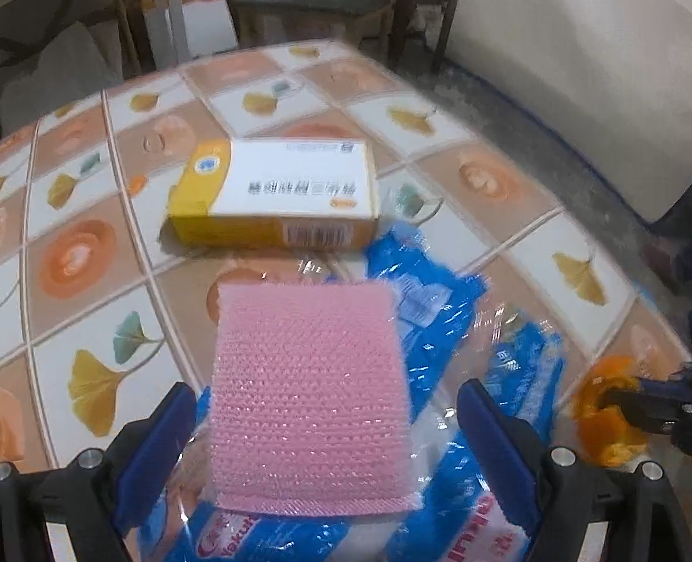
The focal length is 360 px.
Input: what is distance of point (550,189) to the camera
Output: Roughly 1027 millimeters.
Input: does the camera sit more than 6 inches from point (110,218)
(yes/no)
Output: yes
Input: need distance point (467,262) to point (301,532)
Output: About 176 millimeters.
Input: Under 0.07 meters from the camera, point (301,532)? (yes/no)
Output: no
